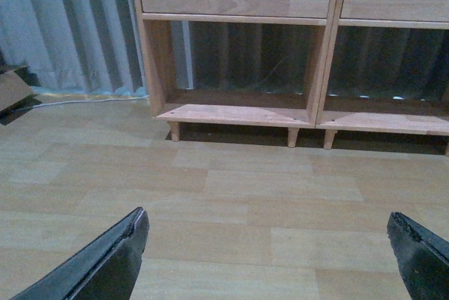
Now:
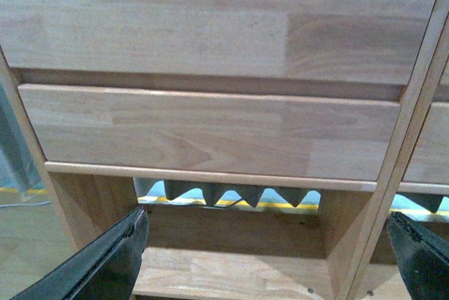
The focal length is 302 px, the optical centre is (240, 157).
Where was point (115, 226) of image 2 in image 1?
on the gripper
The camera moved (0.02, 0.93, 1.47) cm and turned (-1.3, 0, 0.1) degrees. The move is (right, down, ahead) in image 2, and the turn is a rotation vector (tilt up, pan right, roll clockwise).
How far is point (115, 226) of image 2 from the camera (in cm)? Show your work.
Same point in image 1: it moves with the camera, so can't triangulate
Depth ≈ 8.8 cm
